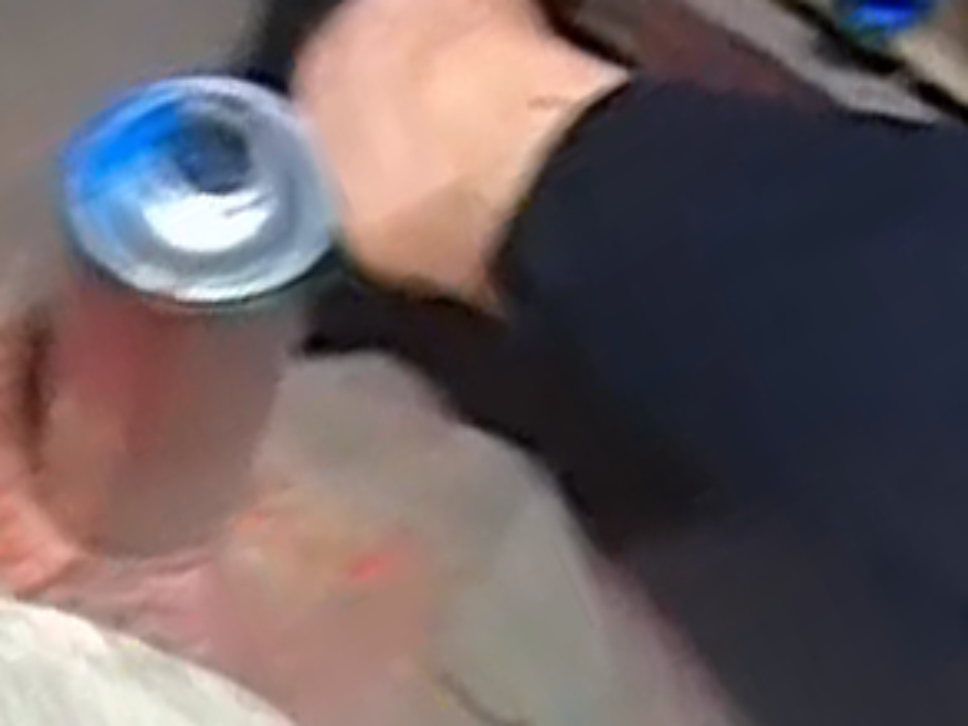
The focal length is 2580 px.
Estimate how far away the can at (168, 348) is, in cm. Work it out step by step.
Edge pixels: (209, 76), (165, 558)
Physical span ≈ 13.3 cm
Apparent span = √((209 − 165)² + (558 − 76)²) = 484 px
Depth = focal length × physical span ÷ apparent span = 2580 × 13.3 ÷ 484 = 70.9 cm
